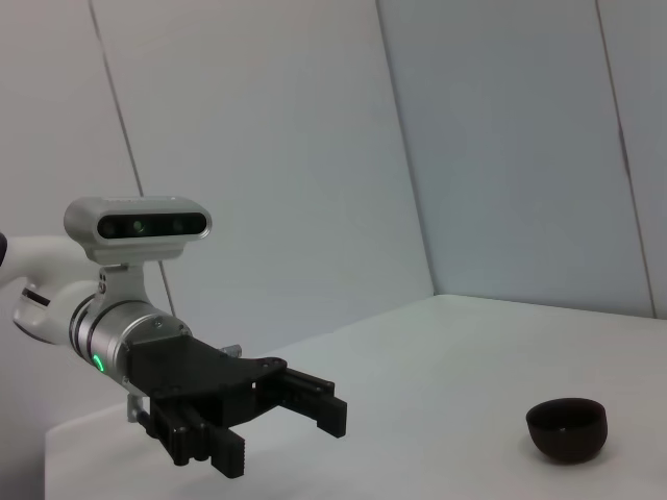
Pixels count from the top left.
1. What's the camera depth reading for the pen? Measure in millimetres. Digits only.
Not in frame.
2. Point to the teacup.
(565, 427)
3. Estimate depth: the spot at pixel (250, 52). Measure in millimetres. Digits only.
863
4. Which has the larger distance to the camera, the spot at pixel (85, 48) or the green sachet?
Green sachet not visible.
